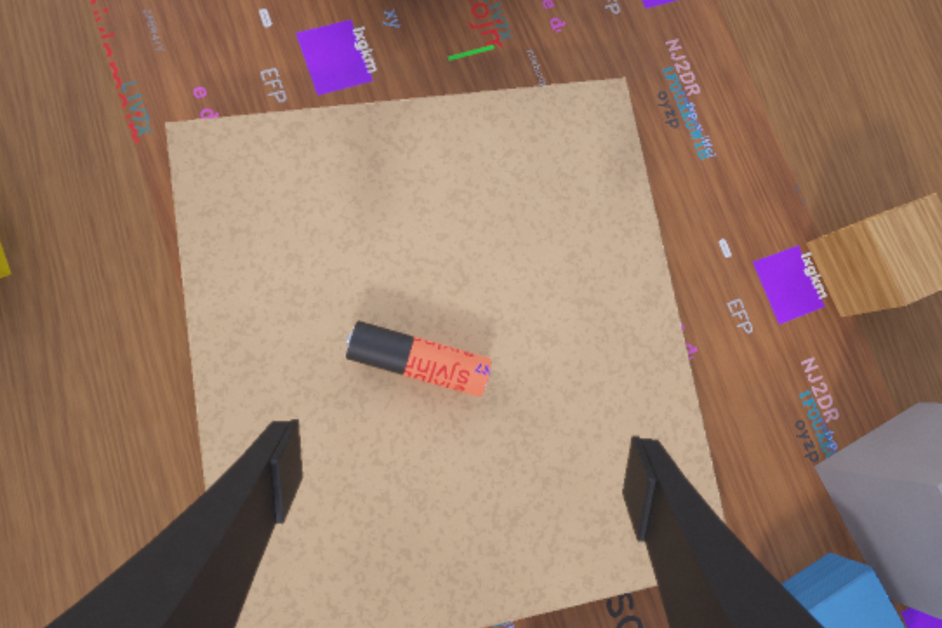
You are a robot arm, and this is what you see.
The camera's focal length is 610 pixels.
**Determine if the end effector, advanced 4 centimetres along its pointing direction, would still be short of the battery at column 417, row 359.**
yes

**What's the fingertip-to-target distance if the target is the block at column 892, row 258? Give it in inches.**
Around 7.8 inches to the block at column 892, row 258.

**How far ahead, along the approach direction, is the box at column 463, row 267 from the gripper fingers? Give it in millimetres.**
Estimated 93 millimetres.

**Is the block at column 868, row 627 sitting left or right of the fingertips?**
Confirmed: right.

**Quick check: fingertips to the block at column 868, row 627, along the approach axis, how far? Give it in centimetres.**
Around 4.1 centimetres forward.

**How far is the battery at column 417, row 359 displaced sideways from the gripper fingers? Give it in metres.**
0.018 metres left.

